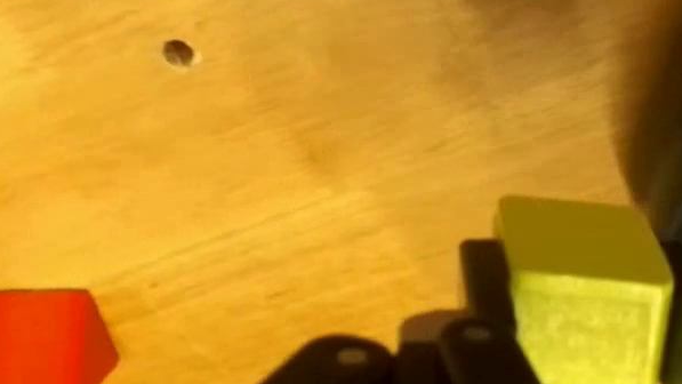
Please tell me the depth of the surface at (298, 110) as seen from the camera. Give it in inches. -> The camera is 10.7 inches from the surface at (298, 110).
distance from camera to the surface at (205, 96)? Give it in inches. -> 10.7 inches or so.
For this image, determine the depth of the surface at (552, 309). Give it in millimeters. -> I'd estimate 151 millimeters.
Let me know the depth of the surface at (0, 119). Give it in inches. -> The surface at (0, 119) sits about 11.1 inches away.
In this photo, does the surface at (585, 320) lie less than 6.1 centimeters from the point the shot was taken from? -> no
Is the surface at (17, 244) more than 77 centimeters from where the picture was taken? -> no
